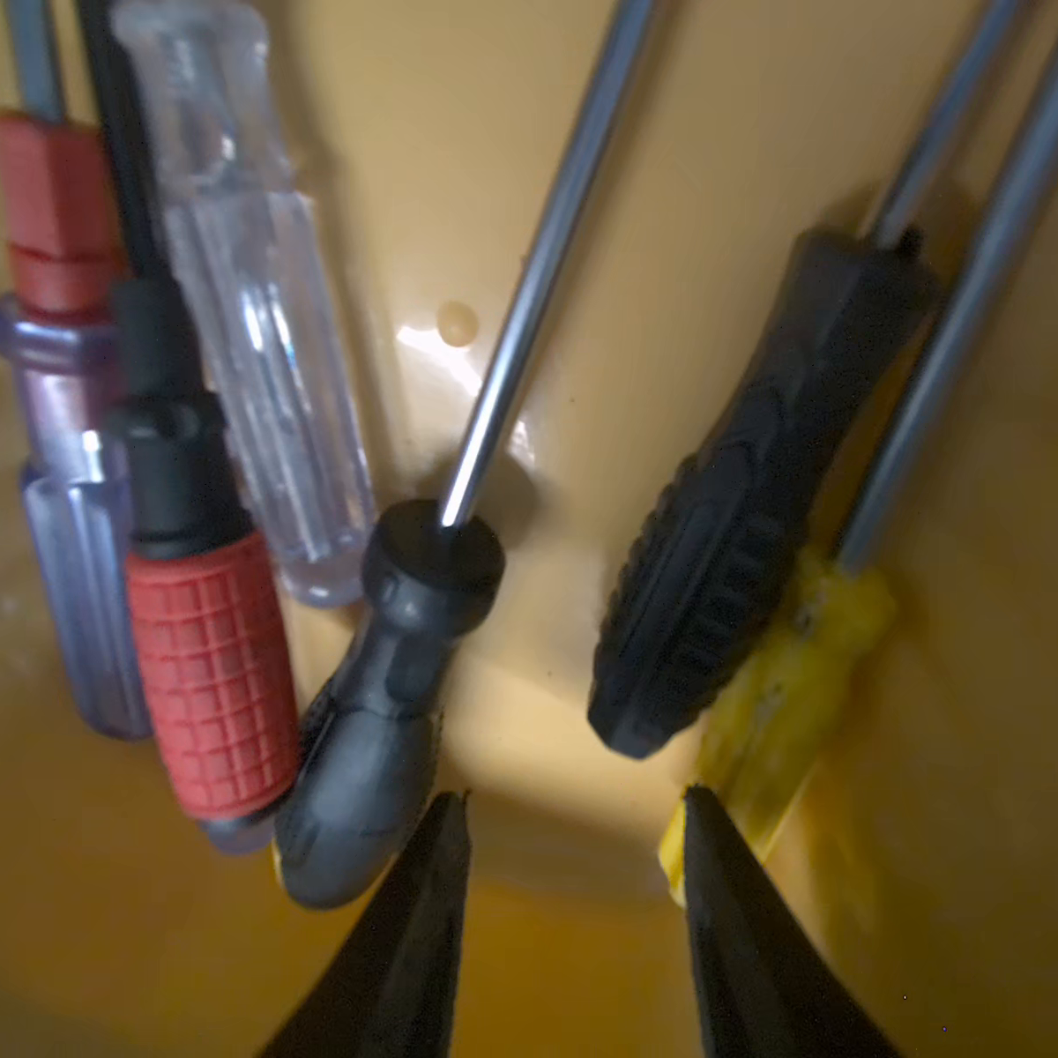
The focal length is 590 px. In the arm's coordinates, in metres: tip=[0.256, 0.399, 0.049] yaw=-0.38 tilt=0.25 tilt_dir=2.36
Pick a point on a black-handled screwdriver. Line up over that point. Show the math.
Black-handled screwdriver: pixel (705, 575)
Going straight down, the gripper lands at: (597, 718)
Offset right in the picture ~ 0.018 m
Offset up in the picture ~ 0.044 m
Picture right, in the arm's axes = (cos(yaw), sin(yaw)) = (cos(-0.38), sin(-0.38)) = (0.929, -0.371)
Picture up, in the arm's axes = (-sin(yaw), cos(yaw)) = (0.371, 0.929)
Move = offset right * picture right + offset up * picture up = 0.018 * (0.929, -0.371) + 0.044 * (0.371, 0.929) = (0.033, 0.034) m
Goal = tip + move = (0.256, 0.399) + (0.033, 0.034) = (0.289, 0.433) m
Length of the move = sqrt(0.033**2 + 0.034**2) = 0.047 m
Lined up before the move (within 0.02 m)? 0.047 >= 0.02, so no
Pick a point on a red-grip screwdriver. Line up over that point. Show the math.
Red-grip screwdriver: pixel (200, 578)
Going straight down, the gripper lands at: (597, 718)
Offset right in the picture ~ -0.051 m
Offset up in the picture ~ 0.042 m
Picture right, in the arm's axes = (cos(yaw), sin(yaw)) = (cos(-0.38), sin(-0.38)) = (0.929, -0.371)
Picture up, in the arm's axes = (-sin(yaw), cos(yaw)) = (0.371, 0.929)
Move = offset right * picture right + offset up * picture up = -0.051 * (0.929, -0.371) + 0.042 * (0.371, 0.929) = (-0.032, 0.058) m
Goal = tip + move = (0.256, 0.399) + (-0.032, 0.058) = (0.224, 0.457) m
Length of the move = sqrt((-0.032)**2 + 0.058**2) = 0.066 m
Lined up before the move (within 0.02 m)? 0.066 >= 0.02, so no
